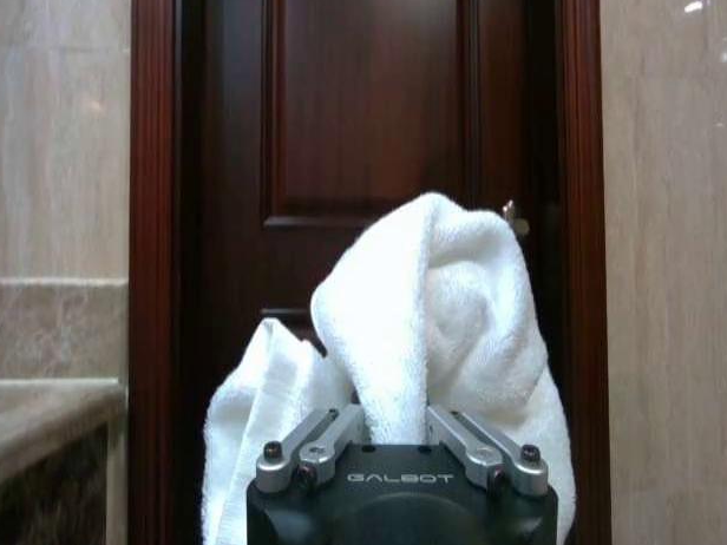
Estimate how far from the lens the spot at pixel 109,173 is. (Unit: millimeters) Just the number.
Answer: 648
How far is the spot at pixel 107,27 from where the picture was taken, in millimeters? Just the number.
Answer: 661
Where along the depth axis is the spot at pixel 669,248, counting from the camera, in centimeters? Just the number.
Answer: 73.4
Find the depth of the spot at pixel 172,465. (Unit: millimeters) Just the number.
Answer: 633
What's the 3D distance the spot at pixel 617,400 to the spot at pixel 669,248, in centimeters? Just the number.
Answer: 24.8
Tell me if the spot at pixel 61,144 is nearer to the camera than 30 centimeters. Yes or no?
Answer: No.
